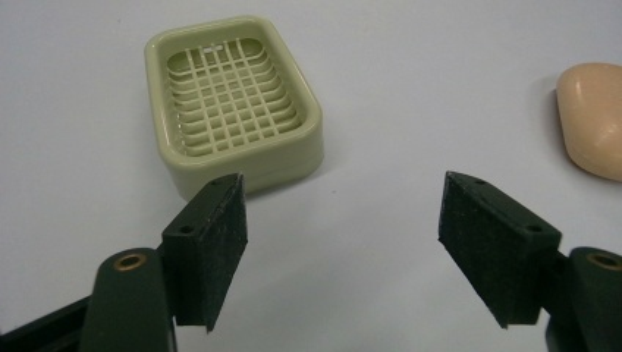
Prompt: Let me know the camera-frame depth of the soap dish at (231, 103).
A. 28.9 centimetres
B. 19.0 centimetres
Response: B.

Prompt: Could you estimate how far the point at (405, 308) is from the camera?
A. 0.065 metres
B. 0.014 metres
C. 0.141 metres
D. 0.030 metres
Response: C.

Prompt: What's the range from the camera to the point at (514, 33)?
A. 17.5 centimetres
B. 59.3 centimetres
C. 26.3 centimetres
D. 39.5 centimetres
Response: C.

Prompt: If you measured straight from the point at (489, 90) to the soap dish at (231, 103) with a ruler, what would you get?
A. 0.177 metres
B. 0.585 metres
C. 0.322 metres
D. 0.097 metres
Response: A.

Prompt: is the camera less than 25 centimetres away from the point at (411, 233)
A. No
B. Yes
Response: B.

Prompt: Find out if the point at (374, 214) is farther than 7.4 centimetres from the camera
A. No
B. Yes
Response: B.

